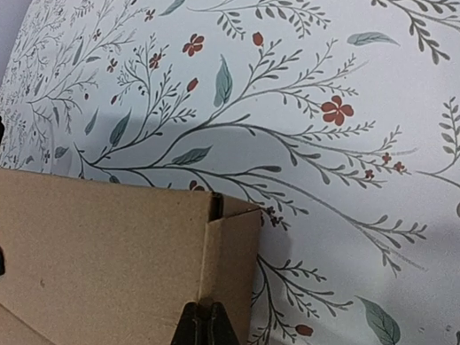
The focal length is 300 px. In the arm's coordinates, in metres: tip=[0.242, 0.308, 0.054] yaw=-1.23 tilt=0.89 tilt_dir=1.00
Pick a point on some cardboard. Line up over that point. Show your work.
Cardboard: at (107, 260)
Where the gripper would land: (240, 299)
Gap right in the image ≈ -0.042 m
Gap up in the image ≈ 0.017 m
Image right, in the arm's axes = (cos(yaw), sin(yaw)) = (cos(-1.23), sin(-1.23)) = (0.334, -0.942)
Image up, in the arm's axes = (-sin(yaw), cos(yaw)) = (0.942, 0.334)
Move = gap right × image right + gap up × image up = -0.042 × (0.334, -0.942) + 0.017 × (0.942, 0.334) = (0.002, 0.045) m
Goal = tip + move = (0.242, 0.308) + (0.002, 0.045) = (0.244, 0.353) m
Distance to move = √(0.002² + 0.045²) = 0.045 m
Already lined up (within 0.02 m)? 0.045 ≥ 0.02, so no
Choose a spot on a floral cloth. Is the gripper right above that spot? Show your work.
Floral cloth: at (302, 82)
Where the gripper would land: (240, 299)
Gap right in the image ≈ 0.026 m
Gap up in the image ≈ 0.096 m
Image right, in the arm's axes = (cos(yaw), sin(yaw)) = (cos(-1.23), sin(-1.23)) = (0.334, -0.942)
Image up, in the arm's axes = (-sin(yaw), cos(yaw)) = (0.942, 0.334)
Move = gap right × image right + gap up × image up = 0.026 × (0.334, -0.942) + 0.096 × (0.942, 0.334) = (0.099, 0.008) m
Goal = tip + move = (0.242, 0.308) + (0.099, 0.008) = (0.341, 0.316) m
Distance to move = √(0.099² + 0.008²) = 0.099 m
Lined up (within 0.02 m)? 0.099 ≥ 0.02, so no
